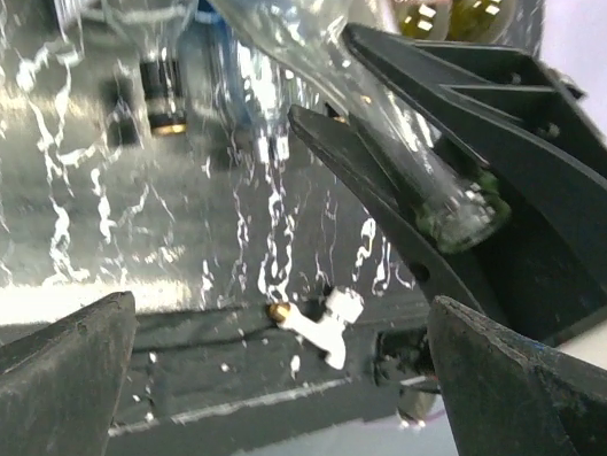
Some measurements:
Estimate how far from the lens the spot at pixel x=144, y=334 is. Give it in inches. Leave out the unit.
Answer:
17.0
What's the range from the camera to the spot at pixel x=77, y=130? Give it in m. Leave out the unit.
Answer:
0.380
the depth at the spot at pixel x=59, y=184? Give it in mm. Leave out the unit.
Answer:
375
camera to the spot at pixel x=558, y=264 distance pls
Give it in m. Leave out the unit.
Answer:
0.177
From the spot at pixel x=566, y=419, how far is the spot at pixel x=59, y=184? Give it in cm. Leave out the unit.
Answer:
38.1
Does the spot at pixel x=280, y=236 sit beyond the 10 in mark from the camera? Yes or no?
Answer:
yes
